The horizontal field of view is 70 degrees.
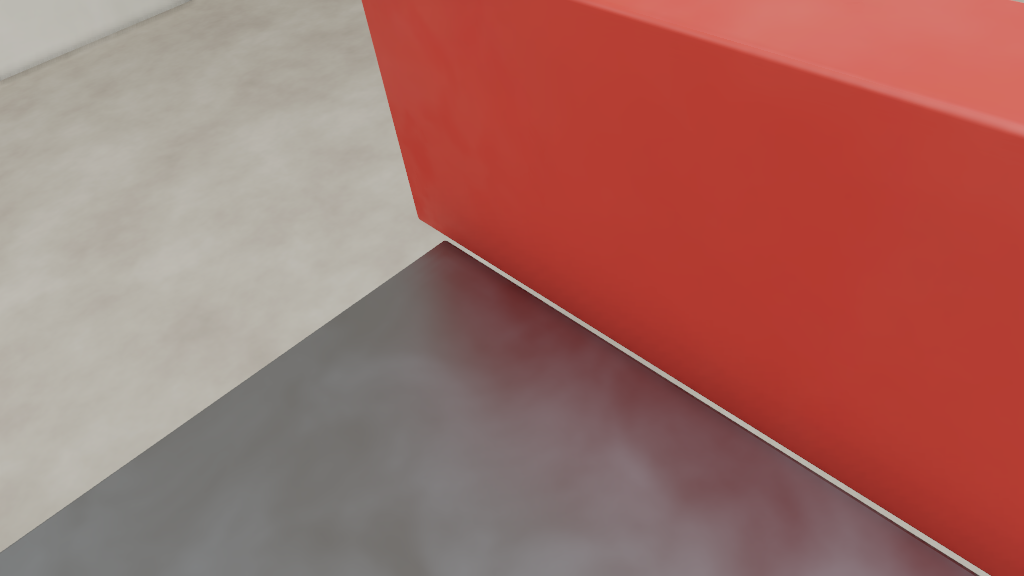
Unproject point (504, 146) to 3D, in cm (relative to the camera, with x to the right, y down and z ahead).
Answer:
(-0.3, -4.9, 25.3)

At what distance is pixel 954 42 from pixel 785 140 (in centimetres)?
3.8

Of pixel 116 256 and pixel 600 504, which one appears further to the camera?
pixel 116 256

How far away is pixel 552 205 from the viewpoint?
0.827ft

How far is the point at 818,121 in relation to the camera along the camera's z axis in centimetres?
15.9

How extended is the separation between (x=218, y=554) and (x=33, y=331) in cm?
168.3

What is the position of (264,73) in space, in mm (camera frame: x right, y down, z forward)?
(-799, -692, 2364)

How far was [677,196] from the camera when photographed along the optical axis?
20.4 cm

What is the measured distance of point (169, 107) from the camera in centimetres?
227.4

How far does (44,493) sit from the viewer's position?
1.31 metres

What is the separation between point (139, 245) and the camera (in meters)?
1.79

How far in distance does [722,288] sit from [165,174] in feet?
6.82

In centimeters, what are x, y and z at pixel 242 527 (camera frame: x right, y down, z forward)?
(-8.7, 7.8, 23.8)

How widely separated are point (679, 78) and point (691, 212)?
40 millimetres

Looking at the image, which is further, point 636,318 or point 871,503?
point 871,503

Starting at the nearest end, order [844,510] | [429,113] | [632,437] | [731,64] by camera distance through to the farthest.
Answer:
1. [731,64]
2. [844,510]
3. [632,437]
4. [429,113]

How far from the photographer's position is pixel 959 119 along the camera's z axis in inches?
5.40

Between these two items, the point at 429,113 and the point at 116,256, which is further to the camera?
the point at 116,256

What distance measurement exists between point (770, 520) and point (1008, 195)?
120 millimetres

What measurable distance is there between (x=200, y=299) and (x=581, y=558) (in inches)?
62.19

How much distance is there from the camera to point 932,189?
149 mm

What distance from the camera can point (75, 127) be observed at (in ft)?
7.38

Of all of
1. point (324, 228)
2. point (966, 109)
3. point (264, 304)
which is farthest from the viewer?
point (324, 228)
